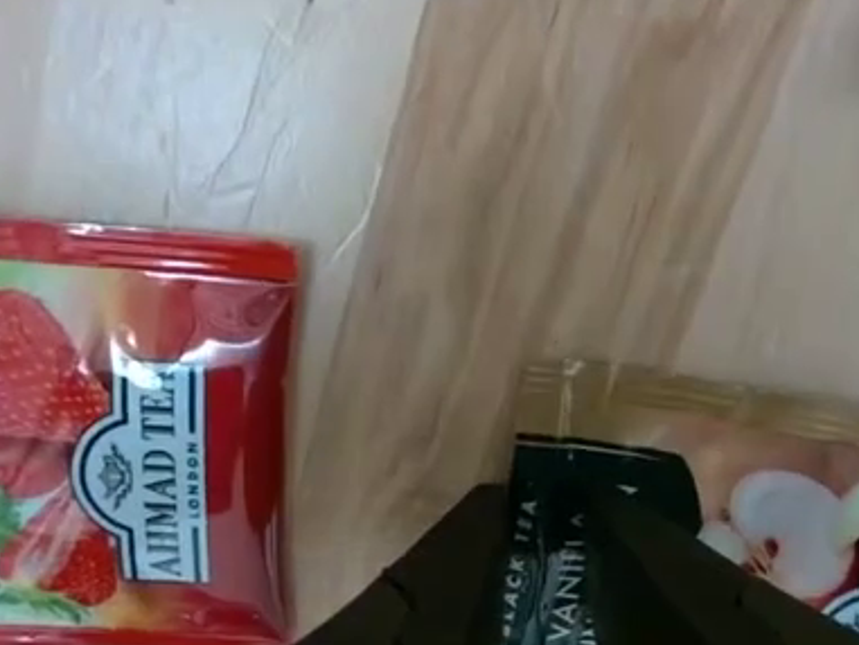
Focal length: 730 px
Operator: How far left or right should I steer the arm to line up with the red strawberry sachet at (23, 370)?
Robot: left by 6.5 cm
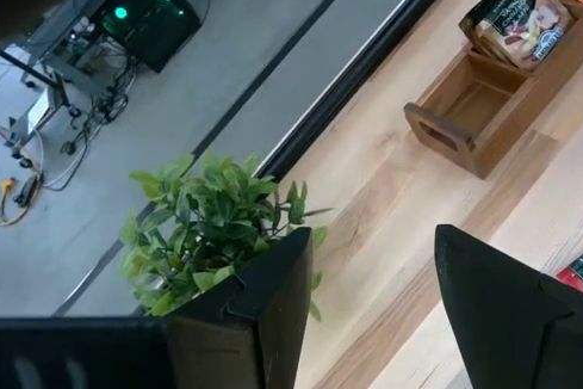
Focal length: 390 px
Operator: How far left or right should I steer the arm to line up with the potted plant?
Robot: left by 10.3 cm
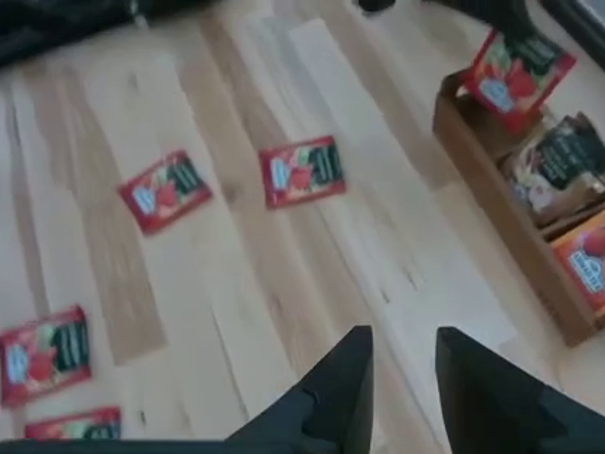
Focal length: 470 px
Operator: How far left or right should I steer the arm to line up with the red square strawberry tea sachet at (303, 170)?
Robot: left by 6.6 cm
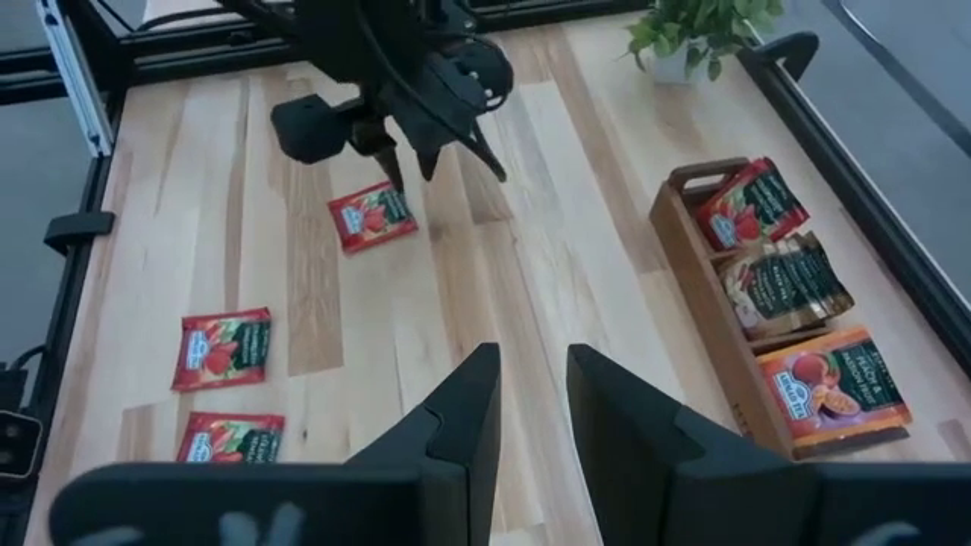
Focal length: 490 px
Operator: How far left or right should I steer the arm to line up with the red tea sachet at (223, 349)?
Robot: left by 23.1 cm
